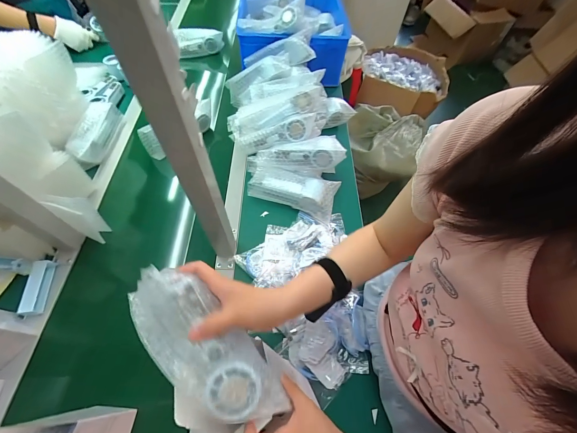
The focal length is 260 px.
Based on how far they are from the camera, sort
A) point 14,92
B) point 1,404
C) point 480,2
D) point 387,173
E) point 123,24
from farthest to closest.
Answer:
1. point 480,2
2. point 387,173
3. point 14,92
4. point 1,404
5. point 123,24

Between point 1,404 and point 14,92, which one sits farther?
point 14,92

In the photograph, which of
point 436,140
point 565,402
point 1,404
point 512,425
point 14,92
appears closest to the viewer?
point 565,402

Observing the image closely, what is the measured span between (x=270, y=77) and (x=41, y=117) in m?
0.531

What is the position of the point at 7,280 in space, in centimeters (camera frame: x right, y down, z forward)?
(-55.9, 12.7, 52.6)

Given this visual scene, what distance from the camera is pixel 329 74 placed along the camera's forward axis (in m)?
0.859

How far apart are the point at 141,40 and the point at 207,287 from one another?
242 millimetres

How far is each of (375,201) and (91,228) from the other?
3.916 ft

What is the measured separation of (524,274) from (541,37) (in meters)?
2.372

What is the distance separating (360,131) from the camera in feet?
4.619

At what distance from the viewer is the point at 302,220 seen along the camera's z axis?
0.639 meters

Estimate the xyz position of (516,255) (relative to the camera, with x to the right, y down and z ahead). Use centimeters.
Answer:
(14.6, 2.5, 16.9)

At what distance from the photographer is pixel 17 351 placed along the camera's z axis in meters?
0.467

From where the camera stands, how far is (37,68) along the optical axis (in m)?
0.537

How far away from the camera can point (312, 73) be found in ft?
2.380

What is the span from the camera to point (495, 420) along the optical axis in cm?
19.4

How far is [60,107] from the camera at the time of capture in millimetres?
598

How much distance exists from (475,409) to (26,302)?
724 millimetres

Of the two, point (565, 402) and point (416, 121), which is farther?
point (416, 121)

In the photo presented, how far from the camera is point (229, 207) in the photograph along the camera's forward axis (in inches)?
30.24

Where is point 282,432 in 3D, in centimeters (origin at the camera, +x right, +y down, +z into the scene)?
(-0.6, 23.0, 28.2)

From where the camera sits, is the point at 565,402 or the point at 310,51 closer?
the point at 565,402

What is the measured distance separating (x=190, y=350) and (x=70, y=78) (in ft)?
2.409
